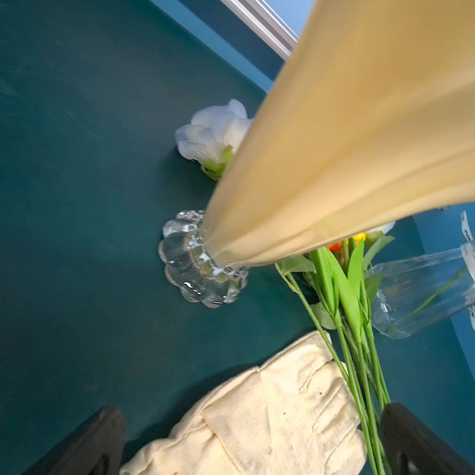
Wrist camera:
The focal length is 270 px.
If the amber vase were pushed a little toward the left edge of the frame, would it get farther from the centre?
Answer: no
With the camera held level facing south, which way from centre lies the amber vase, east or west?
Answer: west
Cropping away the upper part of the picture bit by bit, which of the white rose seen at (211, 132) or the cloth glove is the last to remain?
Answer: the cloth glove
